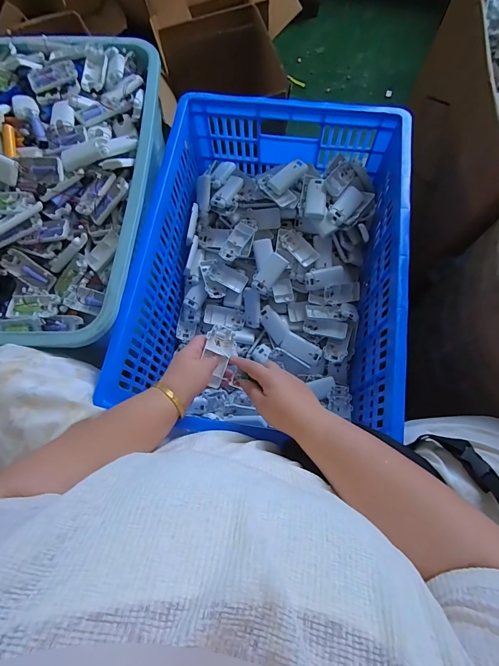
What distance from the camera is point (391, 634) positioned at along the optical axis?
214 mm

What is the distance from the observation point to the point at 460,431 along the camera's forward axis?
0.469 metres

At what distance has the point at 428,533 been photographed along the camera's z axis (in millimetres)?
330

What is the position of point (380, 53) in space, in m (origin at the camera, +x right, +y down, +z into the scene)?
(0.425, -0.901, 1.119)

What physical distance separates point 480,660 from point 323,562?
0.107 m

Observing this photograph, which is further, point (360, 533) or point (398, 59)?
point (398, 59)

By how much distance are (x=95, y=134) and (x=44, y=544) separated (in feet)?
2.220

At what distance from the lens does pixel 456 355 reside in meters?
0.583

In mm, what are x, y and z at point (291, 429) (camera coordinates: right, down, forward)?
(54, 123, 441)

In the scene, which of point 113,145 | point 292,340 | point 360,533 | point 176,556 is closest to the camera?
point 176,556

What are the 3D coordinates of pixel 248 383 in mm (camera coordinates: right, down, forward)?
(-2, 71, 486)

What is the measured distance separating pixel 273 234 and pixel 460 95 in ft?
1.399

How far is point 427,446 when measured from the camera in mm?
463

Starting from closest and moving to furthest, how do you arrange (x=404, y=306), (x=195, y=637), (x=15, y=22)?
(x=195, y=637) → (x=404, y=306) → (x=15, y=22)

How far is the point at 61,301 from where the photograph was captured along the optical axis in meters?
0.629

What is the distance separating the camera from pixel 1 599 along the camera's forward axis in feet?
0.639

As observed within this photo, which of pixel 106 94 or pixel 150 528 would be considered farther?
pixel 106 94

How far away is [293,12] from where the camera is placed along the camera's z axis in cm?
97.2

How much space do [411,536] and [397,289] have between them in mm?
353

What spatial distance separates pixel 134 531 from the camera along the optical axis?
0.248 meters

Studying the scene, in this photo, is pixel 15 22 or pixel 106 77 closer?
pixel 106 77

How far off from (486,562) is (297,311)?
561mm

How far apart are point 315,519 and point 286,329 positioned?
1.710ft
